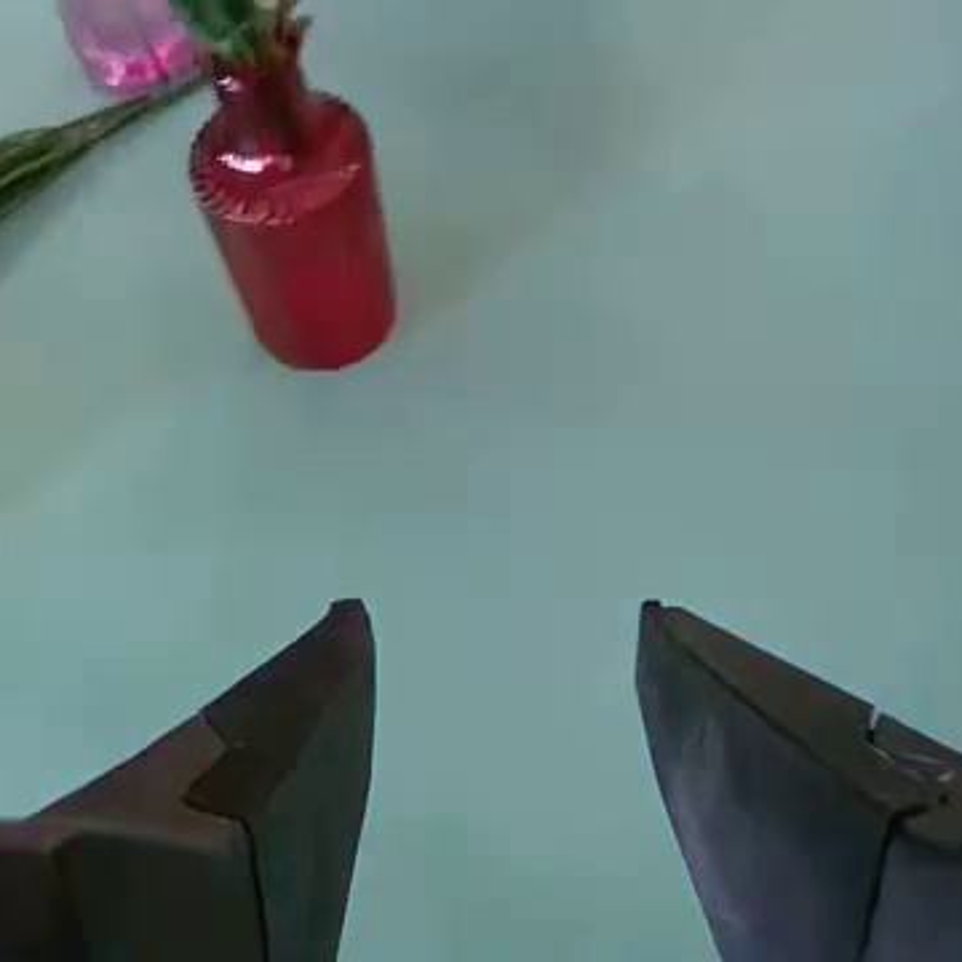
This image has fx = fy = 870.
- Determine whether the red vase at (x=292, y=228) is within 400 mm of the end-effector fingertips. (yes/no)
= Yes
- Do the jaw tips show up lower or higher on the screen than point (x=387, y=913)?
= Higher
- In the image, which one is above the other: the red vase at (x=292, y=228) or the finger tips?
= The red vase at (x=292, y=228)
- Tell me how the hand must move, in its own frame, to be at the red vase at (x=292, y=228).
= Left 53 mm / up 40 mm / forward 178 mm
